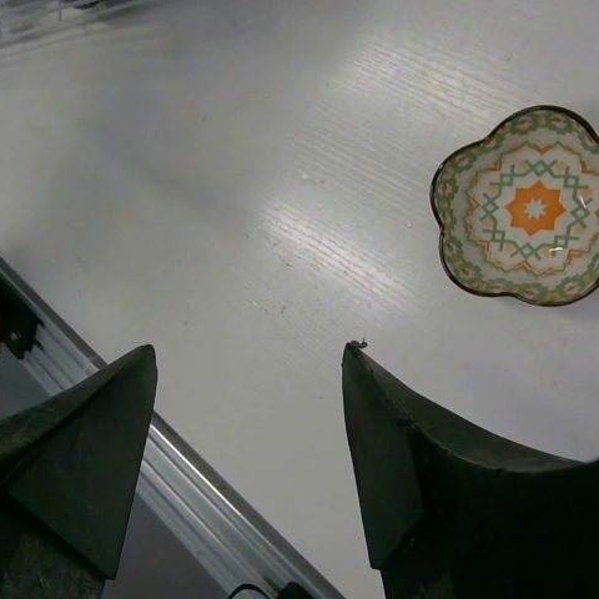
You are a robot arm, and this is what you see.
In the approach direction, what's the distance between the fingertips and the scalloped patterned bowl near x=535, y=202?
about 13.8 cm
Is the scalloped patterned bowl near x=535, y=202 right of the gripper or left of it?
right
